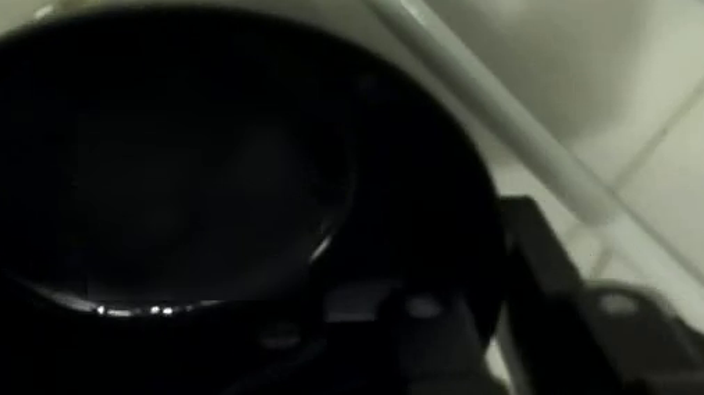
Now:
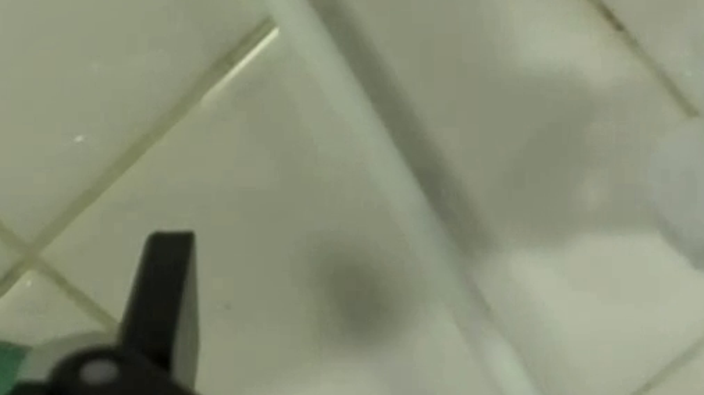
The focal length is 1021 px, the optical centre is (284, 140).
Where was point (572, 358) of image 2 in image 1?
[580, 117]
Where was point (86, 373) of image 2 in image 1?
on the gripper
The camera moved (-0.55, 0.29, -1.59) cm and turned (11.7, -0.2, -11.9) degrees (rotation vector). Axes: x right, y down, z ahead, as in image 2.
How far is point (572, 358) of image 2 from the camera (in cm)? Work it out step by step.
Match in image 1: (580, 117)
Lens distortion: small
Corrected for the turn = (580, 117) rotated by (-11.7, 0.2, 11.9) degrees = (567, 390)
Shift in y = 390 − 358 = 32 px
Pixels from centre = 390 − 140 = 250 px
Depth = (focal length × move down − pixels from centre × move ahead) ÷ shift = (1021 × 0.29 − 250 × (-1.59)) ÷ 32 = (296.09 − (-397.5)) ÷ 32 = 693.59 ÷ 32 = 21.7 cm
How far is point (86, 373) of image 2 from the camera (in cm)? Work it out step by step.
Match in image 1: it moves with the camera, so can't triangulate
Estimated depth ≈ 11.3 cm
